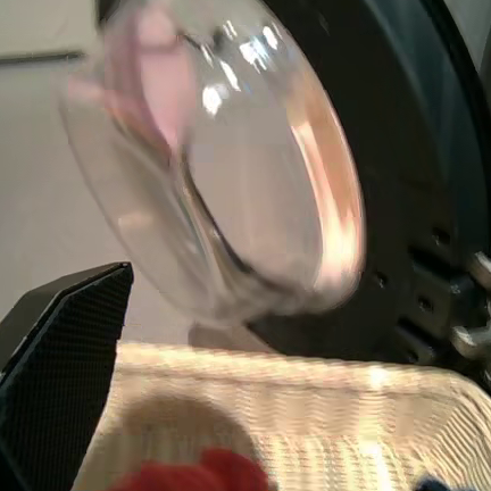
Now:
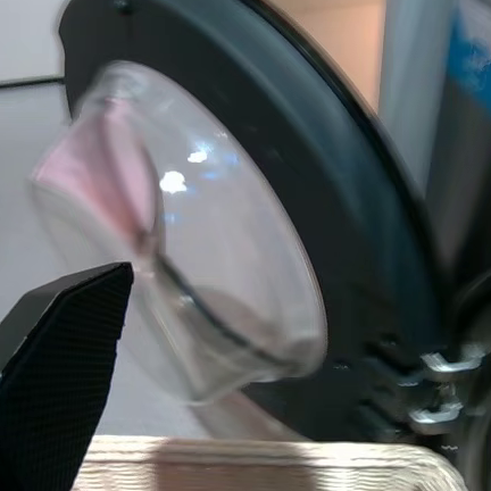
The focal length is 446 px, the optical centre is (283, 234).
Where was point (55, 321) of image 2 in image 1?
on the gripper
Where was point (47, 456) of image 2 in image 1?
on the gripper
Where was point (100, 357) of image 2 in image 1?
on the gripper
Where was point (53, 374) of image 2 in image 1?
on the gripper
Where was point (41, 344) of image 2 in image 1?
on the gripper
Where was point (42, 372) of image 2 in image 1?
on the gripper
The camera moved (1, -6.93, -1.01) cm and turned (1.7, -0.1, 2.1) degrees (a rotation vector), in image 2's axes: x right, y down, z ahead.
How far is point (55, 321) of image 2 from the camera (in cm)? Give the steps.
Match in image 1: it moves with the camera, so can't triangulate
Estimated depth ≈ 7.3 cm
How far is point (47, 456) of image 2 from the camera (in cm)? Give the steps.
Match in image 1: it moves with the camera, so can't triangulate
Estimated depth ≈ 6.8 cm
